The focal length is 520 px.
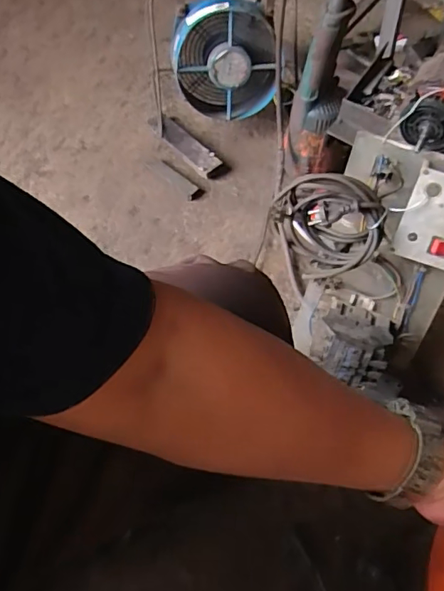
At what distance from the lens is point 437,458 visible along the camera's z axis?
362mm

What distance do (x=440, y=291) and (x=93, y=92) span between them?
33.27 inches

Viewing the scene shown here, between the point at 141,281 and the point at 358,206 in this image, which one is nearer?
the point at 141,281

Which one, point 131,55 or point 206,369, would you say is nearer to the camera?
point 206,369

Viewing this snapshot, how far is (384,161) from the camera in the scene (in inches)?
25.14

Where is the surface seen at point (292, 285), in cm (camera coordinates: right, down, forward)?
(12.6, -1.8, 91.1)

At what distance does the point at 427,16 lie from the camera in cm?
122.5

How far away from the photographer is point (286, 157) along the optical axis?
953 mm

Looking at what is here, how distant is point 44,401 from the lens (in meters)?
0.255

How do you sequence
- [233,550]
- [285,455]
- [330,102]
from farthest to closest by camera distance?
[330,102]
[233,550]
[285,455]

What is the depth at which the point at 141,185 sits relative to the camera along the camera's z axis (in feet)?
3.249

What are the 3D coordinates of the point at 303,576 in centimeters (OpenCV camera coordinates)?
(11.2, 38.1, 71.0)

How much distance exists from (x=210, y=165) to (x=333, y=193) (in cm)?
40.6

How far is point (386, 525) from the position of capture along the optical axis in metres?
0.744

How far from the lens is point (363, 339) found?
2.284 ft

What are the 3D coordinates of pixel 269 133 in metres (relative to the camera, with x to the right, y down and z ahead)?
(0.102, -0.346, 1.087)

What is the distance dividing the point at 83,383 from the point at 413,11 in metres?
1.328

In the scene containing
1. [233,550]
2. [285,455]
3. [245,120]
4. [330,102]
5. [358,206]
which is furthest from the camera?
[245,120]

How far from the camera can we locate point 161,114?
1.060 meters

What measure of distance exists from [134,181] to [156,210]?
2.81 inches

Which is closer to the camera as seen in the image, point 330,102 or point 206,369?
point 206,369

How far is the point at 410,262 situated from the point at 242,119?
51.6 centimetres

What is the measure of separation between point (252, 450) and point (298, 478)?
5.4 centimetres
